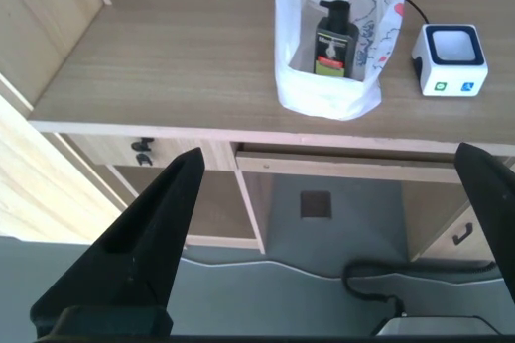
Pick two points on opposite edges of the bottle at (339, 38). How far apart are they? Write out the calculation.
Actual size ~ 6.3 cm
Endpoints: (316, 36), (356, 40)
Size in the image = sqrt((356 - 316)**2 + (40 - 36)**2) = 40 px
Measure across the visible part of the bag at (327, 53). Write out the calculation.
Actual size ~ 17.3 cm
Endpoints: (275, 53), (391, 53)
Size in the image = 391 - 275 = 116 px
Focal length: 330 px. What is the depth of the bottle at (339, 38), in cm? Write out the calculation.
Depth = focal length * actual size / size in the image = 330 * 6.3 / 40 = 52.0 cm
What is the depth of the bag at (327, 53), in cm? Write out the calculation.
Depth = focal length * actual size / size in the image = 330 * 17.3 / 116 = 49.2 cm
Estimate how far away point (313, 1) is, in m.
0.65
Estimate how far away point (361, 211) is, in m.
1.24
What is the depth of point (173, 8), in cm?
70.3
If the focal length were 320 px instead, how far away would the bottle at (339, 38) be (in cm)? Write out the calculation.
Depth = focal length * actual size / size in the image = 320 * 6.3 / 40 = 50.4 cm
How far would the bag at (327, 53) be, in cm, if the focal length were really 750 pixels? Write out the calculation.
Depth = focal length * actual size / size in the image = 750 * 17.3 / 116 = 111.9 cm
